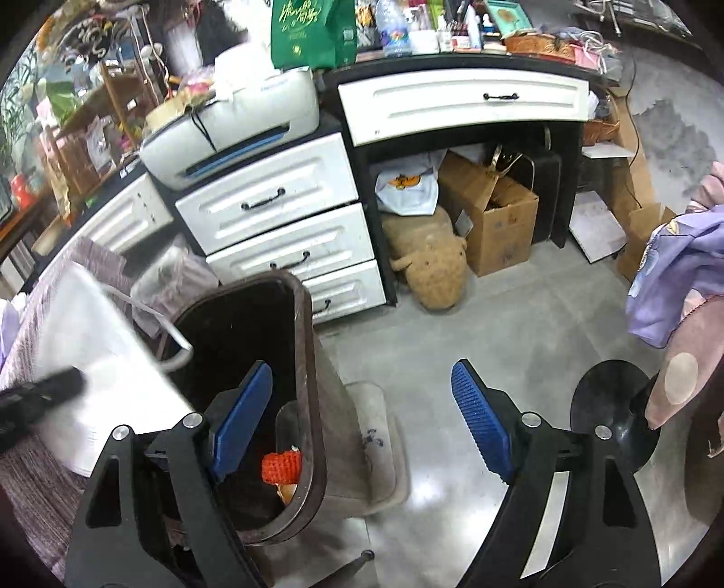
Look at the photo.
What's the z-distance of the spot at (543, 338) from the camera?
about 71.8 cm
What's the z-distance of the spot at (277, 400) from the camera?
about 50.5 cm
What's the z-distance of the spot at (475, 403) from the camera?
about 8.7 cm
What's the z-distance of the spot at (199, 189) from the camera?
about 53.2 cm
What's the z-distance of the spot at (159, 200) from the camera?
about 50.7 cm
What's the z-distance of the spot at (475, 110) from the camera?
about 52.2 cm
